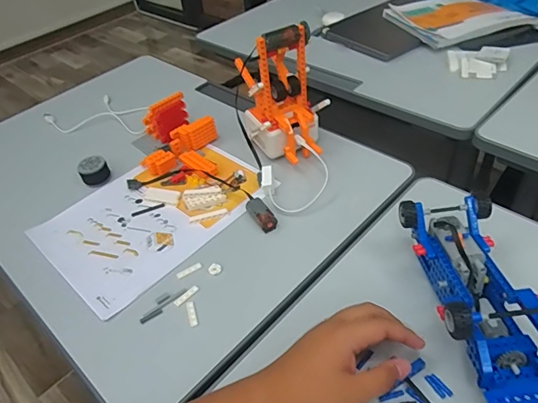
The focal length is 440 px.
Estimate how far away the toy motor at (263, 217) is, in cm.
58.2
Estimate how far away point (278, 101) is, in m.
0.575
